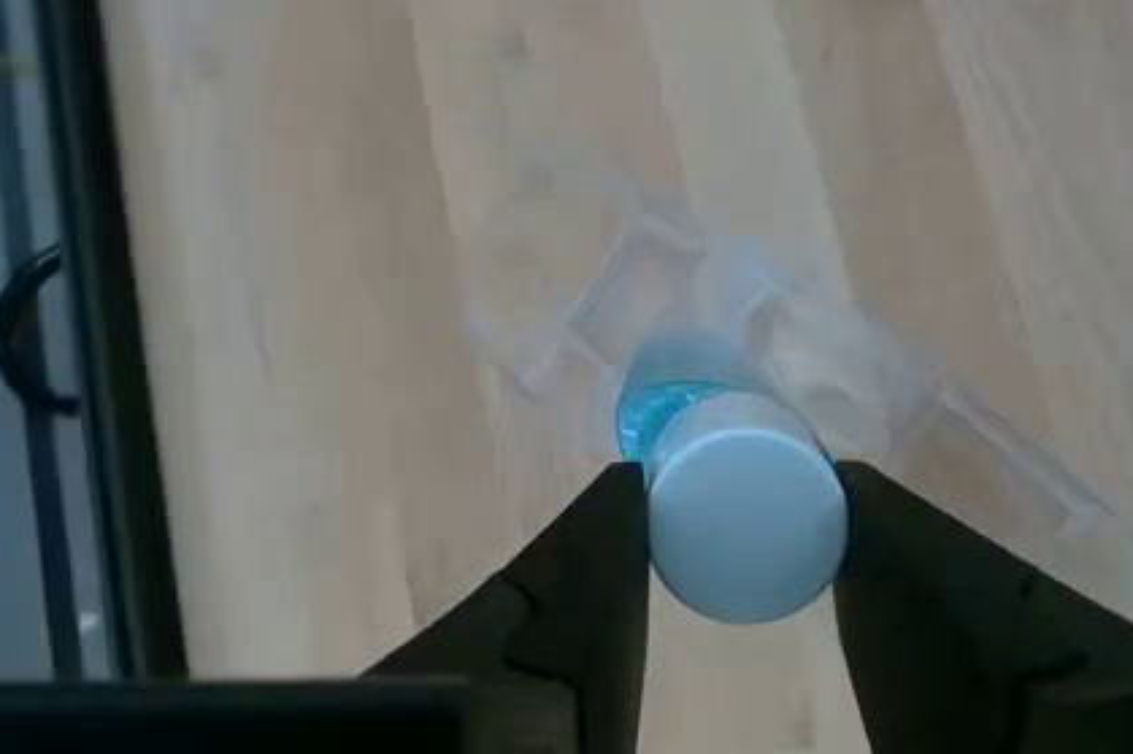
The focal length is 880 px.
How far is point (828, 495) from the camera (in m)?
0.092
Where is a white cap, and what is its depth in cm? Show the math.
Position in the image: (747, 504)
Edge pixels: (650, 508), (845, 508)
Apparent span = 845 - 650 = 195 px
Real span ≈ 2.1 cm
Depth = focal length * real span / apparent span = 880 * 2.1 / 195 = 9.5 cm
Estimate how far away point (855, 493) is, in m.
0.096
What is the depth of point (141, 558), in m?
0.346
